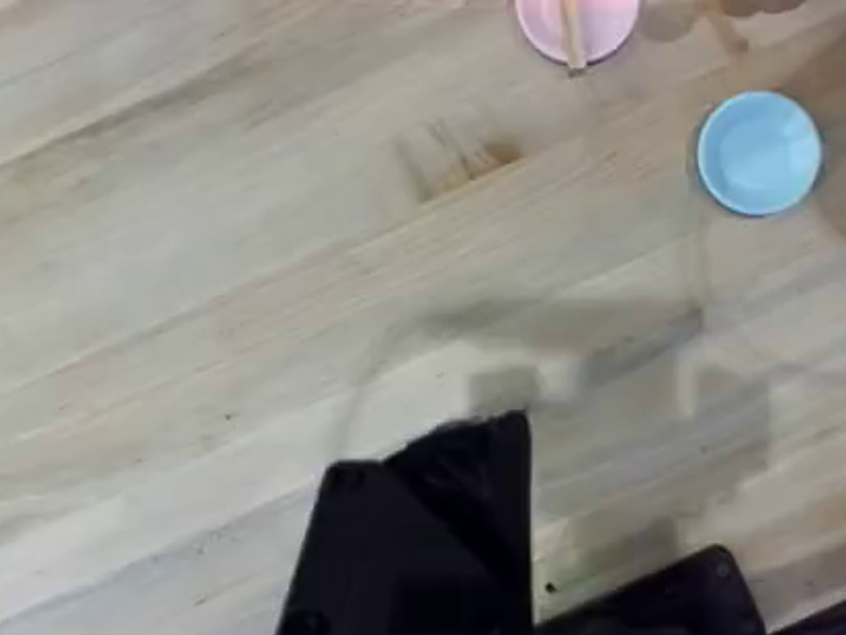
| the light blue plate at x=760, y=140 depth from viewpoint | 19.2 in |
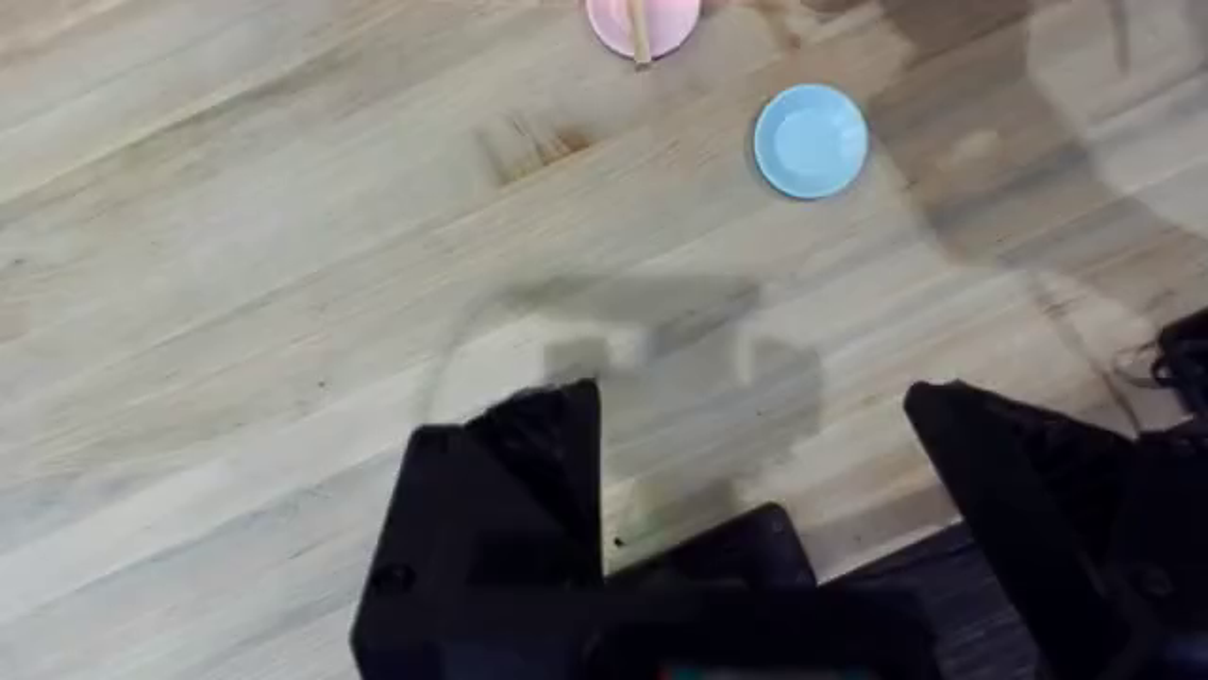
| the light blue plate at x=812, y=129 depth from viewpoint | 19.2 in |
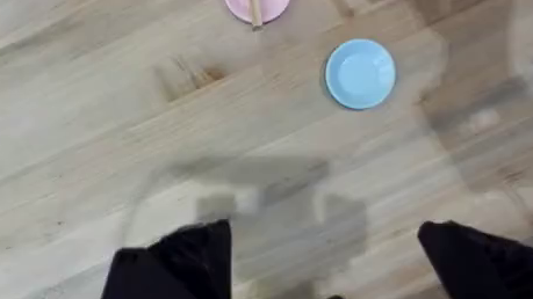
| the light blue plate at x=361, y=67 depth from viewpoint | 19.2 in |
